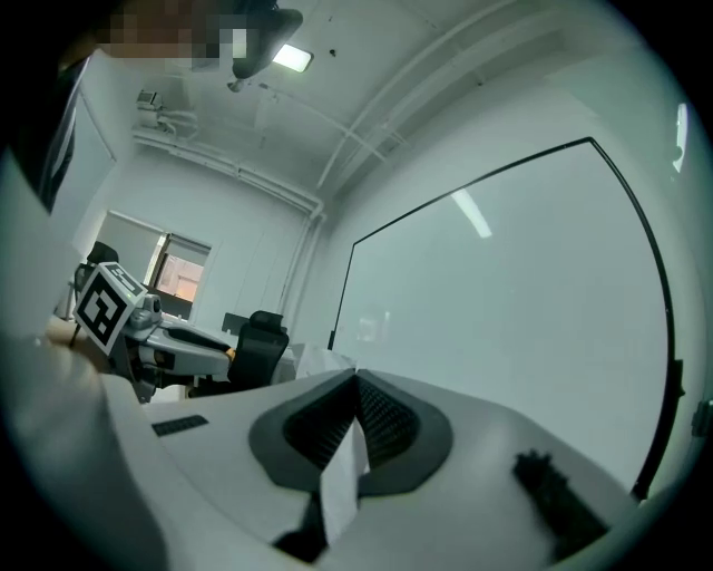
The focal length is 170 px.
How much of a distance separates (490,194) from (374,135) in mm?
1986

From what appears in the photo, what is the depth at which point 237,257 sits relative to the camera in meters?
1.980

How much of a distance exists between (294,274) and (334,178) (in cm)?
179.0

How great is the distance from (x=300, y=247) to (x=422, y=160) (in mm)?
1951

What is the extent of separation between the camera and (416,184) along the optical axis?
49.09 inches

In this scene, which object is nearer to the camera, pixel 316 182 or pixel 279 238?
pixel 279 238

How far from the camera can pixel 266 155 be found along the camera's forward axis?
2.234 metres

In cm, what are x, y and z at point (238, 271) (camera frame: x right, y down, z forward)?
(-158.7, -16.8, 197.0)

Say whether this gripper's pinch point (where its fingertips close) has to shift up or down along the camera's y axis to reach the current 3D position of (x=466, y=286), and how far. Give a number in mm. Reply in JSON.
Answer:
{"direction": "up", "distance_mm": 48}

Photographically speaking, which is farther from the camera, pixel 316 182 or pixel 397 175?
pixel 316 182

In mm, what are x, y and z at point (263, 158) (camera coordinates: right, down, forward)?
(-1582, -2109, 2215)

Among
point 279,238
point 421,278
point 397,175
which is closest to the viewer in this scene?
point 421,278

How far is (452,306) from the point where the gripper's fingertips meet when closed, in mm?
419

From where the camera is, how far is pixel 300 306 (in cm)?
236.8

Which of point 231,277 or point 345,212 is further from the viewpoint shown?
point 345,212

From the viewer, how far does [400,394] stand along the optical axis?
8.4cm

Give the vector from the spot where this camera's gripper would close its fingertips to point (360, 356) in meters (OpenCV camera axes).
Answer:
(0.020, 0.256, 0.577)

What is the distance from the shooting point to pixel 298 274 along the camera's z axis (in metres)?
2.413

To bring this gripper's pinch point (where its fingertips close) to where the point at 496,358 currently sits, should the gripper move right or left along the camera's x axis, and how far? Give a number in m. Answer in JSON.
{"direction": "right", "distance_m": 0.316}

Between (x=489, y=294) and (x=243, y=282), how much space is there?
247.3cm

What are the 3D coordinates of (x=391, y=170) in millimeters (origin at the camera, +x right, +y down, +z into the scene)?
(399, -1335, 1722)

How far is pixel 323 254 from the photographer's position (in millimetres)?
2681

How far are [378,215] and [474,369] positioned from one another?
156.7 cm

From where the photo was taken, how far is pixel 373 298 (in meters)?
0.730

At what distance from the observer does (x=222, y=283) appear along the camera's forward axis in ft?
6.011

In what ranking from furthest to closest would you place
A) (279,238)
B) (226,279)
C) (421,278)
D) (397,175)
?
1. (279,238)
2. (226,279)
3. (397,175)
4. (421,278)

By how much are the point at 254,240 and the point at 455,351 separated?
2.572 meters
